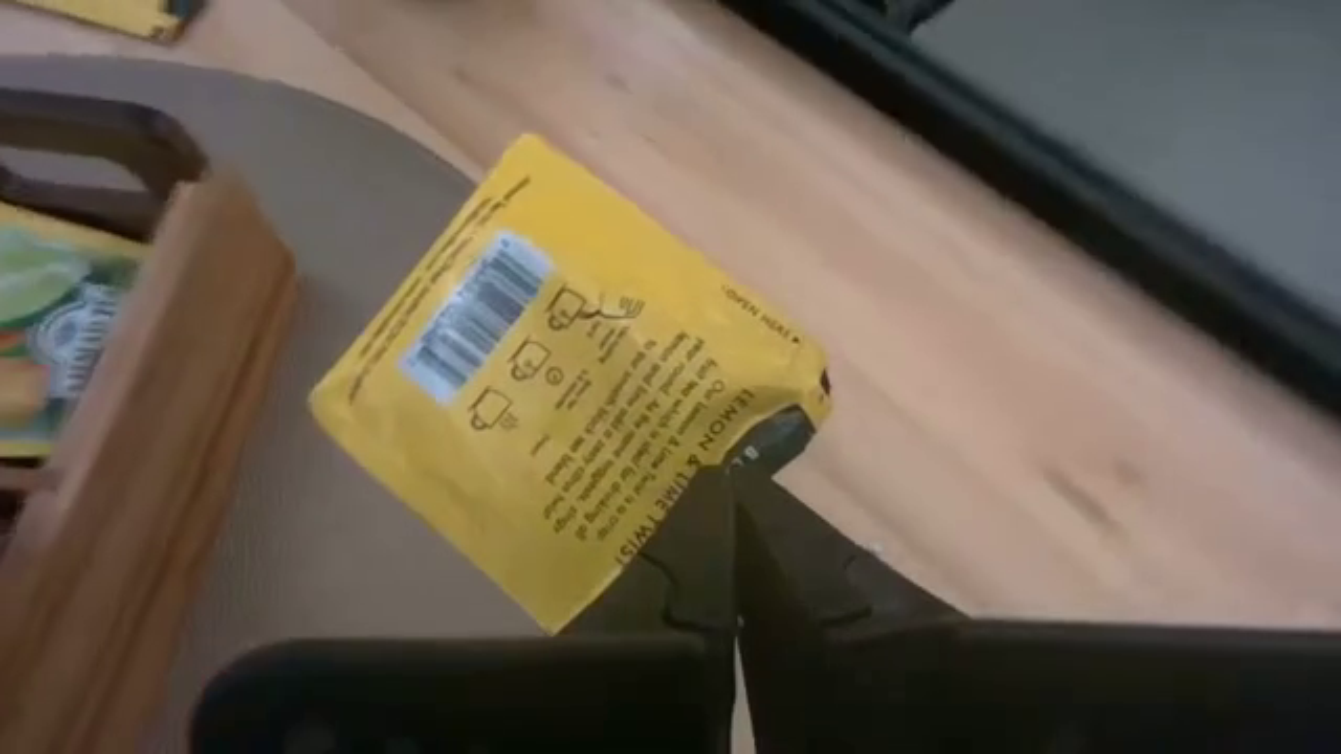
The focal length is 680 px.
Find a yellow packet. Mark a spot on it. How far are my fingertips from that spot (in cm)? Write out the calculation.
Where the fingertips would meet: at (732, 497), depth ≈ 10.9 cm
Yellow packet: at (566, 369), depth ≈ 11.5 cm
Ahead = object depth - fingertip depth = 11.5 - 10.9 = 0.6 cm
Right of the fingertips ≈ -2.7 cm
Down from the fingertips ≈ -2.0 cm
Distance = sqrt(ahead^2 + right^2 + down^2) = sqrt(0.6^2 + (-2.7)^2 + (-2.0)^2) = 3.4 cm
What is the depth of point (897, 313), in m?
0.226
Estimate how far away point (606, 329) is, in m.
0.116
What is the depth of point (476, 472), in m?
0.114
